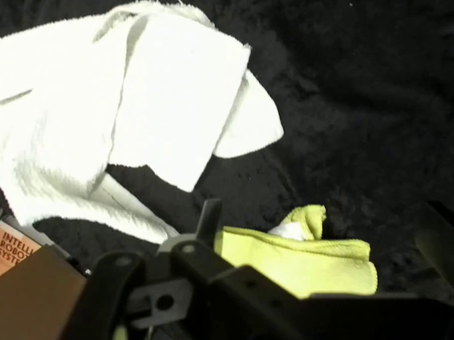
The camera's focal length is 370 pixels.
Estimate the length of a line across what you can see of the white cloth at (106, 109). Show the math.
Actual size ≈ 21.1 cm
Edge pixels: (78, 19), (148, 240)
Size in pixels = √((148 - 78)² + (240 - 19)²) = 232 px
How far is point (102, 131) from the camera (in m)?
0.328
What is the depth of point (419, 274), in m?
0.337
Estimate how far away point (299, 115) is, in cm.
31.6
